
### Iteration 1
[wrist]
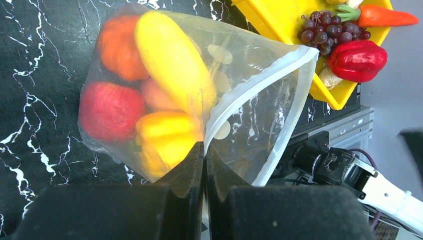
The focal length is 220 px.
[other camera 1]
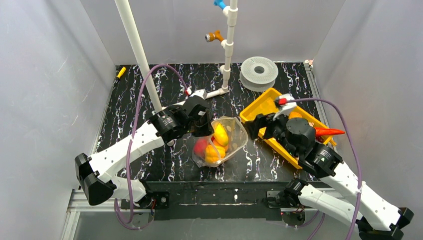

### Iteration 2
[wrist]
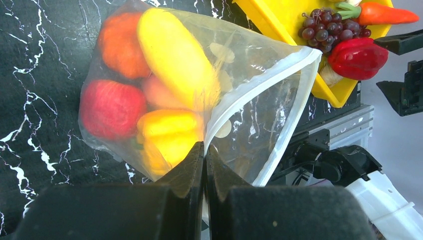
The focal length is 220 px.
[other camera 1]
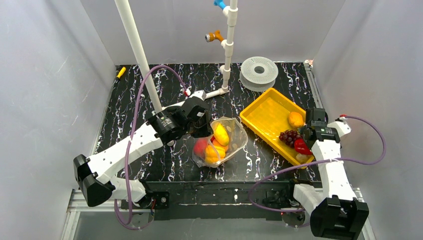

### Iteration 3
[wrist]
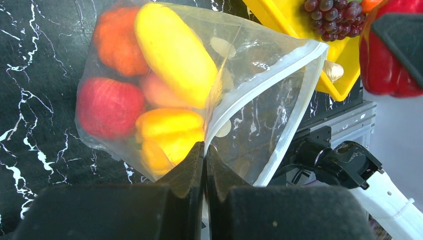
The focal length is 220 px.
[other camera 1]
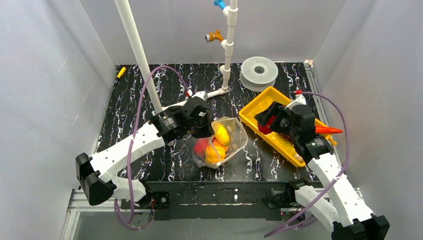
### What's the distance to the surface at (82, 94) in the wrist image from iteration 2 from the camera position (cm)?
26.9

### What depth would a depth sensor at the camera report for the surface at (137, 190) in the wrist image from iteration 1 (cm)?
3.3

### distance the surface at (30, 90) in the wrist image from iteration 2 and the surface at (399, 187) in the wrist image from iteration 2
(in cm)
86.8

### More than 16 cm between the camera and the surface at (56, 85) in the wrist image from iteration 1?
Yes.

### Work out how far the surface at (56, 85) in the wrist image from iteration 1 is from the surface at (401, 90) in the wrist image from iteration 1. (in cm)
72.9

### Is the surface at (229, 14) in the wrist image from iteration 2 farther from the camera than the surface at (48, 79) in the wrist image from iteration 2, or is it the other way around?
surface at (229, 14) in the wrist image from iteration 2

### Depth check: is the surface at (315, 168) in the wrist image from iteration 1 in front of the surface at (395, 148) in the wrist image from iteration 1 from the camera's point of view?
Yes.

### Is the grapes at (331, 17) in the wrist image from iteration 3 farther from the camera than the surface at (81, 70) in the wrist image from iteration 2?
Yes.

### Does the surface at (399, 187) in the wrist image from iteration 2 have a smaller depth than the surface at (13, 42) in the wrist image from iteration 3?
No.

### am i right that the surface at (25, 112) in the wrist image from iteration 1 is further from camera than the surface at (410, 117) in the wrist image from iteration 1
No.

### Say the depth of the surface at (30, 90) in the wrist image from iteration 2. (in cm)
26.4

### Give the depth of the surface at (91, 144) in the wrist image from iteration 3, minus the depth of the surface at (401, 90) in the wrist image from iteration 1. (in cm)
-23.2

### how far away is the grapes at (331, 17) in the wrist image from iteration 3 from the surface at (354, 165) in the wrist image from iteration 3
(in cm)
26.3

